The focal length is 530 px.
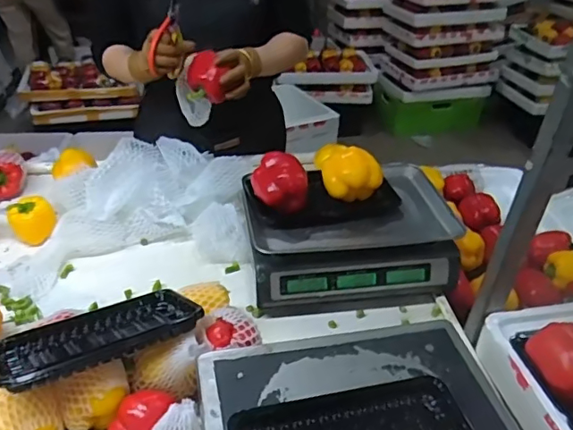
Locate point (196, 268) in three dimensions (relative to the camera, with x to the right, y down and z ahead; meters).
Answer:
(-0.156, 0.092, 0.914)

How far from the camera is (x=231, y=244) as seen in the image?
3.031ft

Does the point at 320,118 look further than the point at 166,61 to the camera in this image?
Yes

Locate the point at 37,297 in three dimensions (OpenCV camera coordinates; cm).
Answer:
(-39.2, 12.9, 82.9)

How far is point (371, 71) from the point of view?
2858 mm

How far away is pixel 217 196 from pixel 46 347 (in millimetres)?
456

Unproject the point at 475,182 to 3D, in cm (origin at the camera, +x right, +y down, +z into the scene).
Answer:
(45.6, -7.8, 129.9)

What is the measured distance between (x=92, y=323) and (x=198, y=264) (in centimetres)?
24.4

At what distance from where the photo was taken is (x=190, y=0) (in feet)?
3.38

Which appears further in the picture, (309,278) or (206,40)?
(206,40)

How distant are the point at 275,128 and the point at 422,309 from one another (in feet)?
1.85

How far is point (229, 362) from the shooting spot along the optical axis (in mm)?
618

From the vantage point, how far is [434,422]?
0.57m

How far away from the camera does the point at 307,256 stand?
0.80m

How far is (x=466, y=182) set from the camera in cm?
127.1

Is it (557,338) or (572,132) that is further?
(557,338)

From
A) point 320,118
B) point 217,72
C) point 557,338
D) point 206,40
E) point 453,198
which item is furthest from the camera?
point 320,118

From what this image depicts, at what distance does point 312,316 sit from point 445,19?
2.33m

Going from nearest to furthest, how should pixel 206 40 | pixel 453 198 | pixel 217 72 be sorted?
1. pixel 217 72
2. pixel 206 40
3. pixel 453 198

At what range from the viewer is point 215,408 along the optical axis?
566 millimetres

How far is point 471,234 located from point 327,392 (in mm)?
611

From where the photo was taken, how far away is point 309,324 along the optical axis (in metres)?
0.81

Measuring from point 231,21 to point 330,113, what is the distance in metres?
1.05
